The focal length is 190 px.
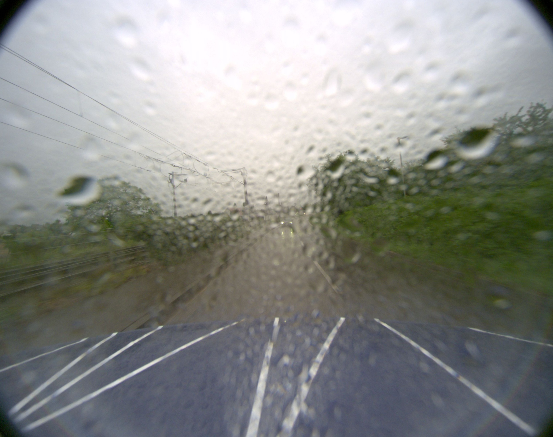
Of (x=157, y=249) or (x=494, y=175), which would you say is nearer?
(x=157, y=249)

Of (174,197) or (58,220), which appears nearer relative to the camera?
(174,197)

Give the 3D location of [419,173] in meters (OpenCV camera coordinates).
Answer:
(12.15, -4.02, 16.68)

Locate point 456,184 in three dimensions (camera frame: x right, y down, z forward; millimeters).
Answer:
(12752, -2601, 13866)

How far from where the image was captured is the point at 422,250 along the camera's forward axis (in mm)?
6731

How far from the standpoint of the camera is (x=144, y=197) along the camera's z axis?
33692mm

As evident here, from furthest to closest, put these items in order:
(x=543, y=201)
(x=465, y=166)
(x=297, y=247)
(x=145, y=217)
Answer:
(x=145, y=217) > (x=465, y=166) > (x=297, y=247) > (x=543, y=201)

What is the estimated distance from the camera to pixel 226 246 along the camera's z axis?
37.3ft

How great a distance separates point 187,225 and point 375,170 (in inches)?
914

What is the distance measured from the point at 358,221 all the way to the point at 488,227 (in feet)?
25.4

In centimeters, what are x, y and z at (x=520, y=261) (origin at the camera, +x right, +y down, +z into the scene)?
(537, 91, 430)

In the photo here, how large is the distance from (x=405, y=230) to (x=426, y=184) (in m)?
11.2

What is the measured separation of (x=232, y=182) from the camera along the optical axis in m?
21.0

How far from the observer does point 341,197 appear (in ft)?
73.0

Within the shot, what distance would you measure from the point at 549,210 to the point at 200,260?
10.6 metres

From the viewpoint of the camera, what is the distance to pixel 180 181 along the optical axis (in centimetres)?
1851

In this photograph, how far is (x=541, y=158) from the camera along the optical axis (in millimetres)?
9604

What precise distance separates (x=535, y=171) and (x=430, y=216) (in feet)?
28.7

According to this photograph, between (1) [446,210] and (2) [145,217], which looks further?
(2) [145,217]

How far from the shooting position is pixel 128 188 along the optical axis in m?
34.0

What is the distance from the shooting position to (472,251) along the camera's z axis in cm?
518

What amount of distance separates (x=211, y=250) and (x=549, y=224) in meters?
10.5

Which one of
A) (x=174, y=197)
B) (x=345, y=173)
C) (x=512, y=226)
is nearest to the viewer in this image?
(x=512, y=226)
